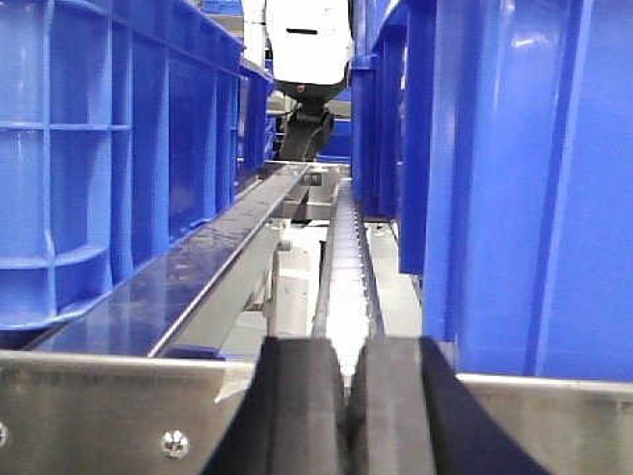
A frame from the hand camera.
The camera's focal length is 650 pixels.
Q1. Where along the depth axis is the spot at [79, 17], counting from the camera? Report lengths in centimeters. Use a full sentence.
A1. In camera coordinates, the spot at [79, 17] has a depth of 26 cm.

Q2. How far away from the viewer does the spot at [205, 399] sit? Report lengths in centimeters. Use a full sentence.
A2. Relative to the camera, the spot at [205, 399] sits at a depth of 24 cm.

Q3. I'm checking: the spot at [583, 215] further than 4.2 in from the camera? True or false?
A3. True

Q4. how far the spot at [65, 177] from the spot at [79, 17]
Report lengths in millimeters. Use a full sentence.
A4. The distance of the spot at [65, 177] from the spot at [79, 17] is about 64 mm.

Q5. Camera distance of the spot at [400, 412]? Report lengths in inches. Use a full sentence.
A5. The estimated depth of the spot at [400, 412] from the camera is 4 in.

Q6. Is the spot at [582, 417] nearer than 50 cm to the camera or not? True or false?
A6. True

